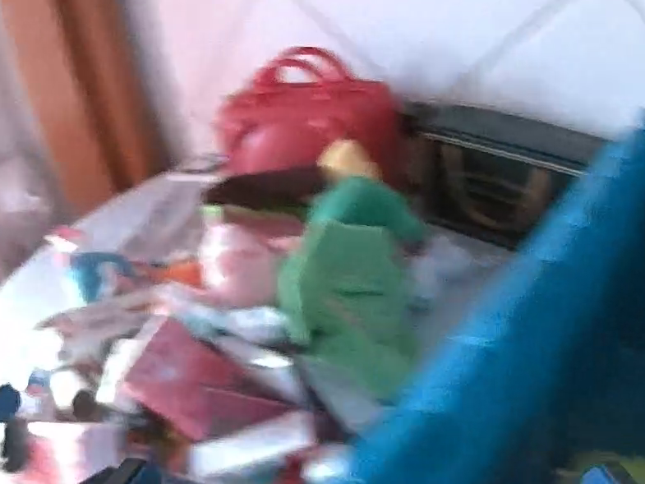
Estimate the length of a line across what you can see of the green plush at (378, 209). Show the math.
Actual size: about 12.5 cm
Opposite edges: (319, 197), (418, 217)
Size in the image = sqrt((418 - 319)^2 + (217 - 197)^2) = 101 px
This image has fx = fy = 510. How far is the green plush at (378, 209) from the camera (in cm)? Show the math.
Depth = focal length * actual size / size in the image = 510 * 12.5 / 101 = 63.1 cm
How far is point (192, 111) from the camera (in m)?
1.073
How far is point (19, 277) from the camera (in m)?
0.879
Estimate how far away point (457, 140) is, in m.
0.689
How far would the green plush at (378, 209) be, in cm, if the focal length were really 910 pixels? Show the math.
Depth = focal length * actual size / size in the image = 910 * 12.5 / 101 = 112.6 cm
